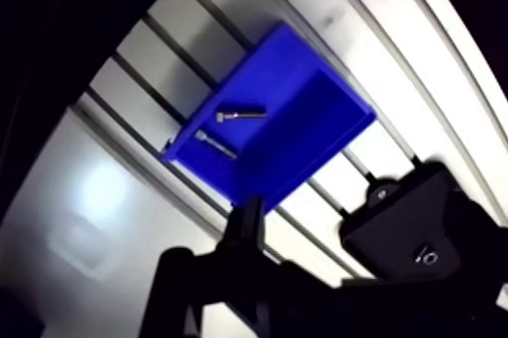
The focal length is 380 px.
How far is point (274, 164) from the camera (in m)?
0.352
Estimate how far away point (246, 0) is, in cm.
30.9
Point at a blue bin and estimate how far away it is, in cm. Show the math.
Location: (284, 82)
Edges: (220, 87), (310, 176)
Size in pixels = sqrt((310 - 220)^2 + (176 - 87)^2) = 127 px
True size: about 10.4 cm
Depth = focal length * true size / size in pixels = 380 * 10.4 / 127 = 31.1 cm
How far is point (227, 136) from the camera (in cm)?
36.8
